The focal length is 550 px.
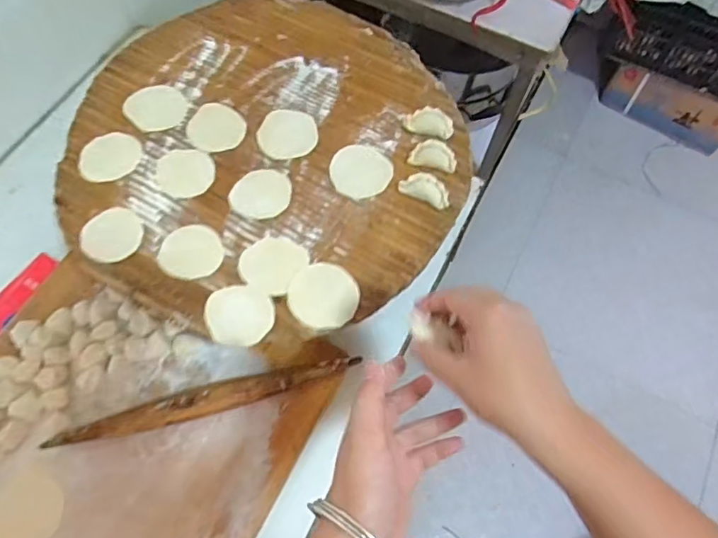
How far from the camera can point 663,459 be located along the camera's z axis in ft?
4.535

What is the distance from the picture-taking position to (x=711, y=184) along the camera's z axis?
1760mm

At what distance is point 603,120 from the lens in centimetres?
182.3

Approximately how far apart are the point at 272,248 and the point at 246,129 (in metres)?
0.164

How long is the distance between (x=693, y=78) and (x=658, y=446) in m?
1.077

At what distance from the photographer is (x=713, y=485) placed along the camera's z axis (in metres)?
1.339

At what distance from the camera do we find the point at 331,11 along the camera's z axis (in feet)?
2.409

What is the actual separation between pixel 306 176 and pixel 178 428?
0.310 m

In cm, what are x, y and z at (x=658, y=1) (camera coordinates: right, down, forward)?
(76.4, -68.4, 139.9)

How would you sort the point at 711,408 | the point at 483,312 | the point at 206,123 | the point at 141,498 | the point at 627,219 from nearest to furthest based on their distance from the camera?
the point at 483,312 < the point at 141,498 < the point at 206,123 < the point at 711,408 < the point at 627,219

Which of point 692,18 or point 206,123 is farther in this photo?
point 692,18

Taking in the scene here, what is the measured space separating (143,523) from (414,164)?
18.86 inches

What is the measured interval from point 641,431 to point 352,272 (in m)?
1.178

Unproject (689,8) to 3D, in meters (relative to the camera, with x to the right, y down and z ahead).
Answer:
(0.848, -0.668, 1.407)

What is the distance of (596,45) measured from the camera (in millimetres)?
1695

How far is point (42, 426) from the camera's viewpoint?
22.69 inches

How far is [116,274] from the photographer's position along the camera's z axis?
0.562 meters

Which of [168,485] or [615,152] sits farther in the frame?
[615,152]

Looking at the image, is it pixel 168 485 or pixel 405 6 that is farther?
pixel 405 6

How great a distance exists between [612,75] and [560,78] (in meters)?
0.183

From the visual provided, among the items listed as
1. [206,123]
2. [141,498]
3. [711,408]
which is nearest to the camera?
[141,498]

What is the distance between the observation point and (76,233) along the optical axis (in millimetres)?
578

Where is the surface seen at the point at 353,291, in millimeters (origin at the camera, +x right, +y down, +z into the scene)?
(-5, 23, 557)
